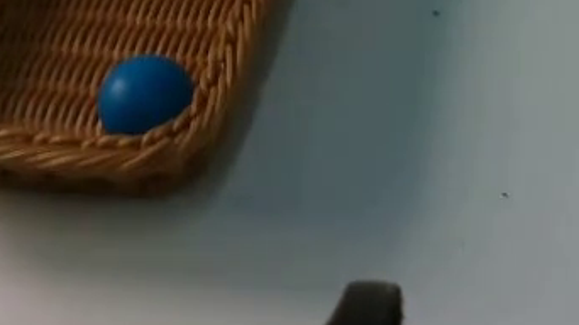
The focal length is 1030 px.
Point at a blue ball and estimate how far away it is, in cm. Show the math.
Position in the image: (144, 93)
Opposite edges: (99, 114), (185, 71)
Apparent size = √((185 - 99)² + (114 - 71)²) = 96 px
True size ≈ 4.1 cm
Distance from the camera = focal length · true size / apparent size = 1030 · 4.1 / 96 = 44.0 cm
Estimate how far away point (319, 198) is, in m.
0.463
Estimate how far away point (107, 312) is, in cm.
43.3
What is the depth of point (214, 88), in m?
0.434
